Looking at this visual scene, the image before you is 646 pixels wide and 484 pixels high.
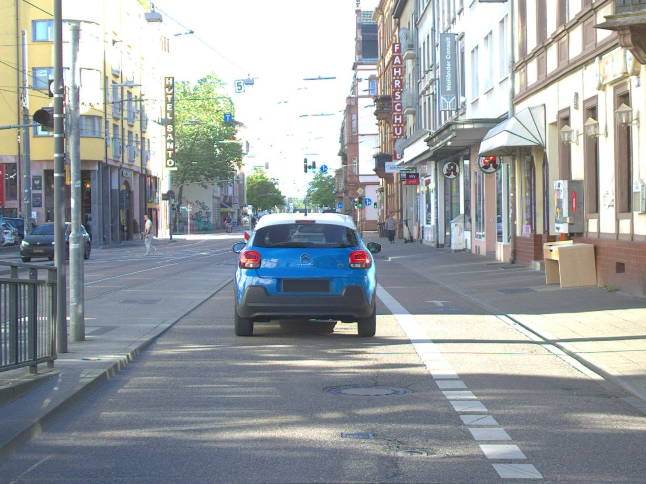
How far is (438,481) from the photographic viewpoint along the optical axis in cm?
817

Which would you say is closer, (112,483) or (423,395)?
(112,483)

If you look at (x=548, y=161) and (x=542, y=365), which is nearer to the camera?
(x=542, y=365)

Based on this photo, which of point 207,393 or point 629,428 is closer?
point 629,428

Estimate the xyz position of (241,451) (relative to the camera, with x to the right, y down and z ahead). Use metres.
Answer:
(-0.53, 1.34, 8.93)

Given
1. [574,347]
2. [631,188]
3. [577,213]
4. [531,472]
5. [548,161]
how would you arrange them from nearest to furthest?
[531,472] < [574,347] < [631,188] < [577,213] < [548,161]

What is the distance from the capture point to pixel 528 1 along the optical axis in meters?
34.9

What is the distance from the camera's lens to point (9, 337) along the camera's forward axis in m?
10.8

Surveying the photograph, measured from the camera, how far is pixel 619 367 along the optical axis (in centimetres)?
1399

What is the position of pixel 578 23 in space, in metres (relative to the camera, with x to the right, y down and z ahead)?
(5.32, -4.51, 28.69)

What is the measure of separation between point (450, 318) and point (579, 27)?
1025 cm

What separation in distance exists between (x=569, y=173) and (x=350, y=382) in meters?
18.5

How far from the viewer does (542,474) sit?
8325mm

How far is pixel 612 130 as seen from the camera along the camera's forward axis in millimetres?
24500

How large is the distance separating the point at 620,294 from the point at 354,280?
855 centimetres

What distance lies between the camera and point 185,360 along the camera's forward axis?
14.6 meters

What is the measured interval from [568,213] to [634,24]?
287 inches

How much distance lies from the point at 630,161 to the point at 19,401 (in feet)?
49.8

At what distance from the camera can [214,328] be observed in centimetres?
1806

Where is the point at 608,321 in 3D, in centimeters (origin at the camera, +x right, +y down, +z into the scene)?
(386, 107, 1868)

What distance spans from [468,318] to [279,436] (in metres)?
9.98

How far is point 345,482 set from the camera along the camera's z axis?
314 inches

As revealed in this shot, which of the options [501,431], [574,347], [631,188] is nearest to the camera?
[501,431]
